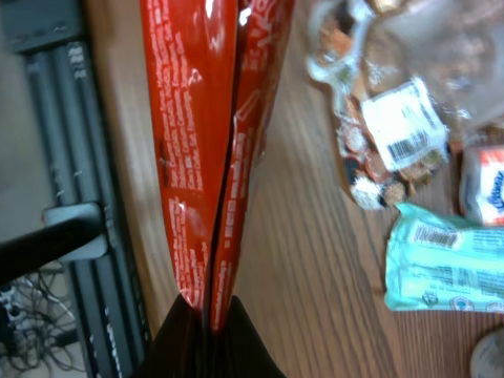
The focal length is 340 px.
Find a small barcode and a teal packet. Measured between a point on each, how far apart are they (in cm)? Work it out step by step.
Small barcode: at (406, 147), depth: about 21.8 cm
Teal packet: at (464, 267), depth: about 22.6 cm
Difference across the image: about 9.1 cm
Depth difference = 22.6 - 21.8 = 0.8 cm
Straight-line distance = sqrt(difference across the image^2 + depth difference^2) = sqrt(9.1^2 + 0.8^2) = 9.1 cm
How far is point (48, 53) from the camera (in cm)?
27.9
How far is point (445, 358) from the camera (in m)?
0.256
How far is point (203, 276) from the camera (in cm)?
7.8
